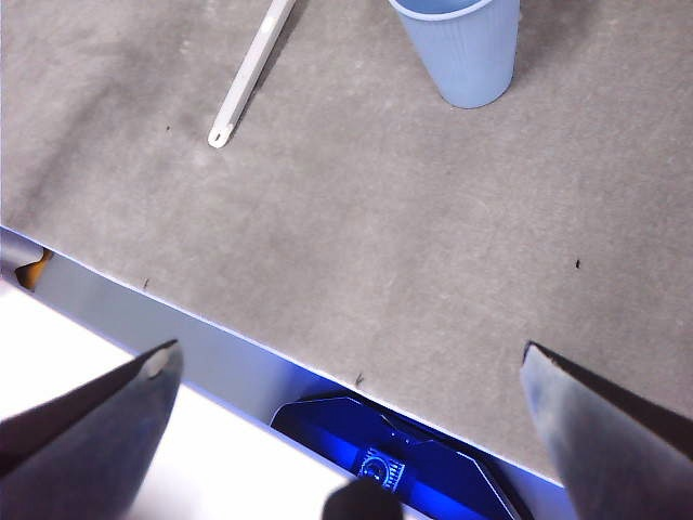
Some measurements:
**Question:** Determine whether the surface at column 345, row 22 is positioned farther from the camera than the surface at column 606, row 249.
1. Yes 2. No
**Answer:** 1.

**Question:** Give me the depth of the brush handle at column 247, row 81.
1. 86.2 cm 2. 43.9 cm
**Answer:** 2.

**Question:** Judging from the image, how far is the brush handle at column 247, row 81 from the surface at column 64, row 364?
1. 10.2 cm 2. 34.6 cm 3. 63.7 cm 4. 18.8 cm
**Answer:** 2.

